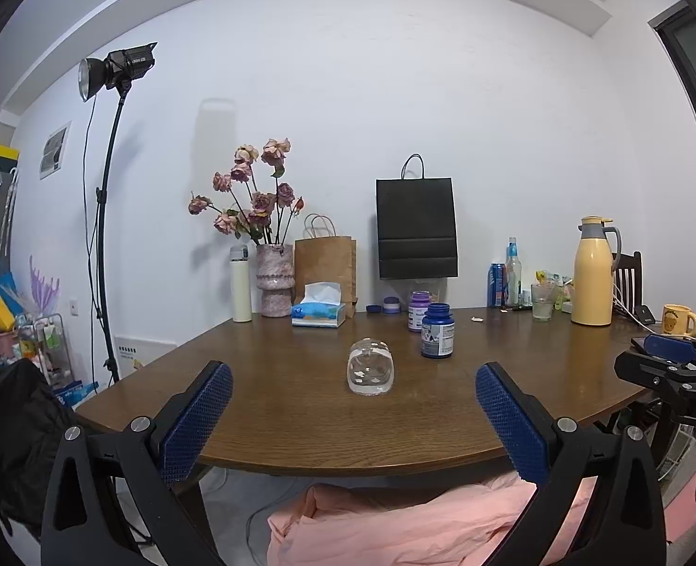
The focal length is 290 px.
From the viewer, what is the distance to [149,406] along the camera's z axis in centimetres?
30.0

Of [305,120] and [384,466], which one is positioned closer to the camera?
[384,466]

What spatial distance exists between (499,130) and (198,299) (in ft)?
4.647

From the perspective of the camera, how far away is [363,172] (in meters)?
0.986

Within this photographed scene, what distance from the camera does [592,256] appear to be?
58.5cm

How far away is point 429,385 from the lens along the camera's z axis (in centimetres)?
39.8

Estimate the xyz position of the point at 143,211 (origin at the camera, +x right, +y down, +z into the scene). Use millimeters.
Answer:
(-901, -308, 1005)

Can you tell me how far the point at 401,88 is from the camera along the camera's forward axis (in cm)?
95.2

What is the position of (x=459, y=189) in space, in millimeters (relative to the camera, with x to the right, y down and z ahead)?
(416, -351, 985)

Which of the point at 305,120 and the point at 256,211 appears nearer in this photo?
the point at 256,211

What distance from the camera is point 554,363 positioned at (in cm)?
40.7

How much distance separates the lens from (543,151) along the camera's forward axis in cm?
96.0

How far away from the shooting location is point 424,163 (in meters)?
0.979

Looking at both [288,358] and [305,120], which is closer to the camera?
[288,358]

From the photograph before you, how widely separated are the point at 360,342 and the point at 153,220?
3.564 ft

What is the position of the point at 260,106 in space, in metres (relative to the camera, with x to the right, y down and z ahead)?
(-0.357, -0.710, 0.965)

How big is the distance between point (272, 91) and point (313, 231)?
628 mm

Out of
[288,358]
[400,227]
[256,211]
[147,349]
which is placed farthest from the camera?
[147,349]

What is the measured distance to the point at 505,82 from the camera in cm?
93.4

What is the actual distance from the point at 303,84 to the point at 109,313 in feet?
4.505

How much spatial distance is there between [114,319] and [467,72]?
198.8cm

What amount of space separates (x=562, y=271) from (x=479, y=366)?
35.97 inches

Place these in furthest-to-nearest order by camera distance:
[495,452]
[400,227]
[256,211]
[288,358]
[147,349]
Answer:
[147,349] → [400,227] → [256,211] → [288,358] → [495,452]
